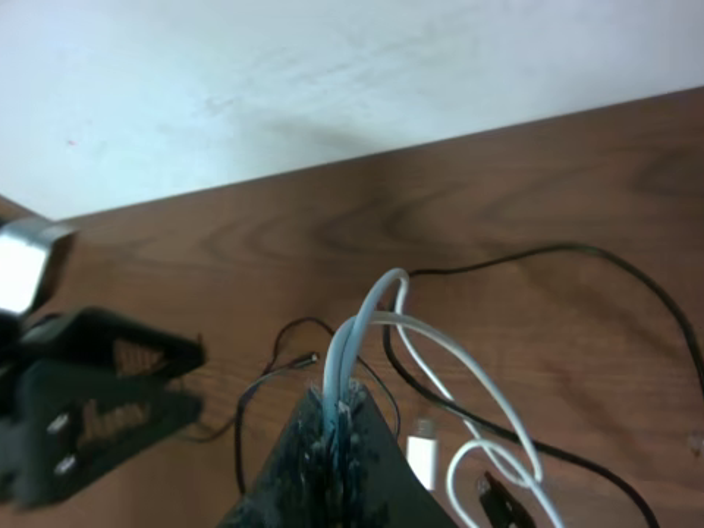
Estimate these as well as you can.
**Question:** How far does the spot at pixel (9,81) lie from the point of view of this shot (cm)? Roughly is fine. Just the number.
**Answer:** 57

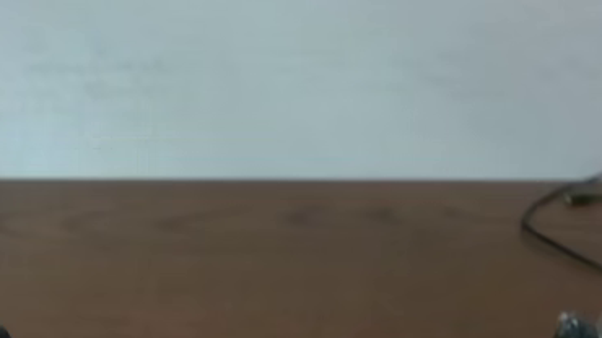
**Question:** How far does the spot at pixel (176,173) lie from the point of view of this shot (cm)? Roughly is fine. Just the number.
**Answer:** 65

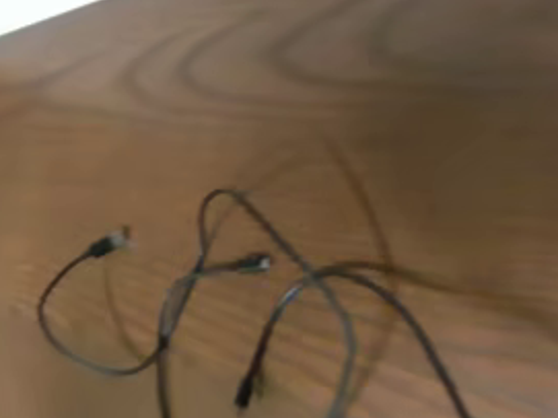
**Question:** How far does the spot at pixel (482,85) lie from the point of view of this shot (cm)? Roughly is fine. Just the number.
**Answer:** 40

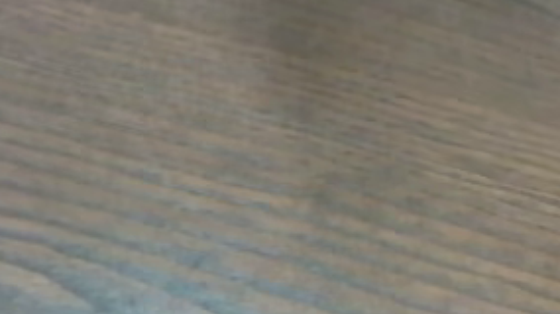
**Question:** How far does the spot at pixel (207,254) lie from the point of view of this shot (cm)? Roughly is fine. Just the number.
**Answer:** 32

